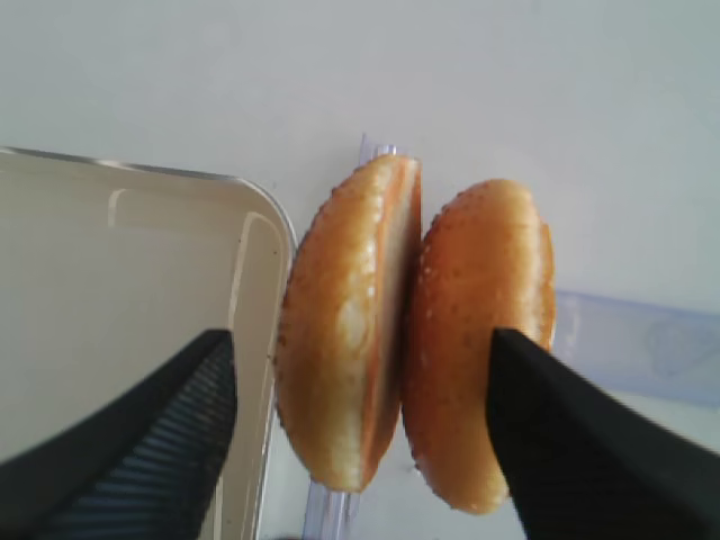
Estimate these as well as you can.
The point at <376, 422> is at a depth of 0.138 m.
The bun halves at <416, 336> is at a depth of 0.140 m.
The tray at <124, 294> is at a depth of 0.238 m.
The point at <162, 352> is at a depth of 0.236 m.
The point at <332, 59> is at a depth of 0.220 m.
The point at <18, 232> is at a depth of 0.245 m.
